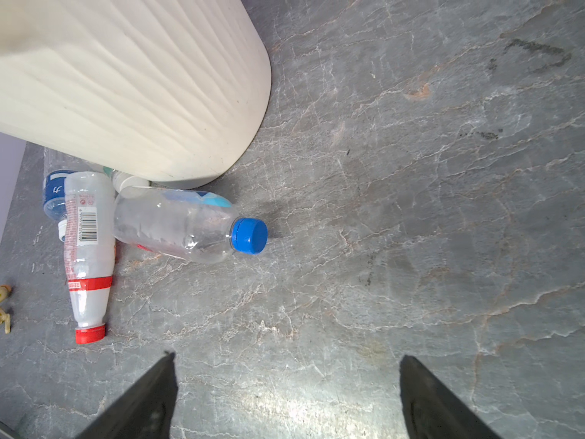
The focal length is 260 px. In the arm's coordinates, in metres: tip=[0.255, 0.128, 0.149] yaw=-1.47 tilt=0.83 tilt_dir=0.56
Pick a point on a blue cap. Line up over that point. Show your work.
Blue cap: at (250, 228)
Spot straight below the gripper: (357, 327)
Error right in the picture ≈ -0.076 m
Error up in the picture ≈ 0.077 m
Picture right, in the arm's axes = (cos(yaw), sin(yaw)) = (cos(-1.47), sin(-1.47)) = (0.101, -0.995)
Picture up, in the arm's axes = (-sin(yaw), cos(yaw)) = (0.995, 0.101)
Move = error right · picture right + error up · picture up = -0.076 · (0.101, -0.995) + 0.077 · (0.995, 0.101) = (0.069, 0.083) m
Goal = tip + move = (0.255, 0.128) + (0.069, 0.083) = (0.324, 0.211) m
Length of the move = √(0.069² + 0.083²) = 0.108 m
Lined up before the move (within 0.02 m)? 0.108 ≥ 0.02, so no
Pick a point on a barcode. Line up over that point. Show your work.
Barcode: at (86, 213)
Spot straight below the gripper: (357, 327)
Error right in the picture ≈ -0.322 m
Error up in the picture ≈ 0.121 m
Picture right, in the arm's axes = (cos(yaw), sin(yaw)) = (cos(-1.47), sin(-1.47)) = (0.101, -0.995)
Picture up, in the arm's axes = (-sin(yaw), cos(yaw)) = (0.995, 0.101)
Move = error right · picture right + error up · picture up = -0.322 · (0.101, -0.995) + 0.121 · (0.995, 0.101) = (0.088, 0.333) m
Goal = tip + move = (0.255, 0.128) + (0.088, 0.333) = (0.343, 0.461) m
Length of the move = √(0.088² + 0.333²) = 0.344 m
Lined up before the move (within 0.02 m)? 0.344 ≥ 0.02, so no
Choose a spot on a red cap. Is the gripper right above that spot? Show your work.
Red cap: at (88, 335)
Spot straight below the gripper: (357, 327)
Error right in the picture ≈ -0.328 m
Error up in the picture ≈ -0.020 m
Picture right, in the arm's axes = (cos(yaw), sin(yaw)) = (cos(-1.47), sin(-1.47)) = (0.101, -0.995)
Picture up, in the arm's axes = (-sin(yaw), cos(yaw)) = (0.995, 0.101)
Move = error right · picture right + error up · picture up = -0.328 · (0.101, -0.995) + (-0.020) · (0.995, 0.101) = (-0.053, 0.324) m
Goal = tip + move = (0.255, 0.128) + (-0.053, 0.324) = (0.202, 0.452) m
Length of the move = √((-0.053)² + 0.324²) = 0.328 m
Lined up (within 0.02 m)? 0.328 ≥ 0.02, so no
